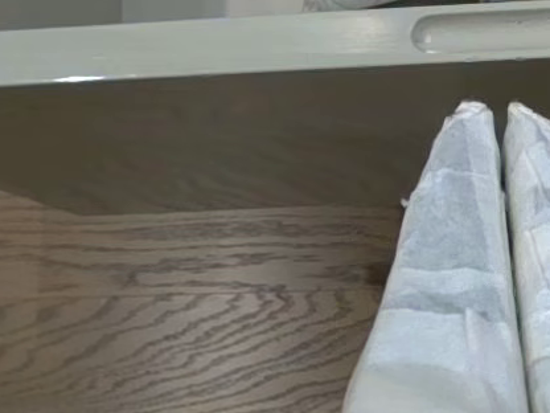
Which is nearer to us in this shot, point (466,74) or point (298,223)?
Point (466,74)
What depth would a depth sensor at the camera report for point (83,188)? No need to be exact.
Approx. 0.45 metres
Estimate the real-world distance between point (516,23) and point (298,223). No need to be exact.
Approx. 0.64 metres
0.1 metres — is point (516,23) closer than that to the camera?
No
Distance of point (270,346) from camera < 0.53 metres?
No
